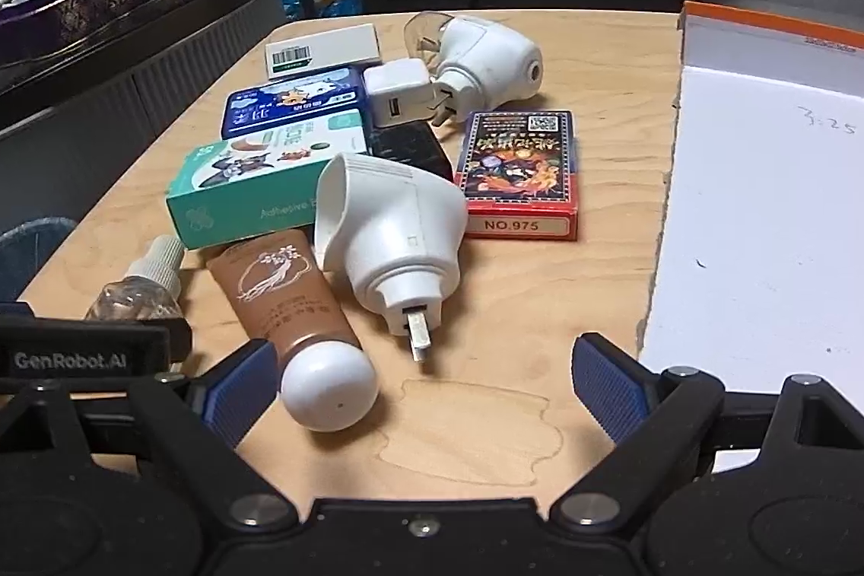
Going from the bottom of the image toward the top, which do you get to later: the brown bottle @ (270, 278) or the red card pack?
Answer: the red card pack
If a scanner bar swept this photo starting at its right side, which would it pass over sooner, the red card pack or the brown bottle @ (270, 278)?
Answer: the red card pack
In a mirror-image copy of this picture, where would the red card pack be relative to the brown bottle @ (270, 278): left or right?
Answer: left
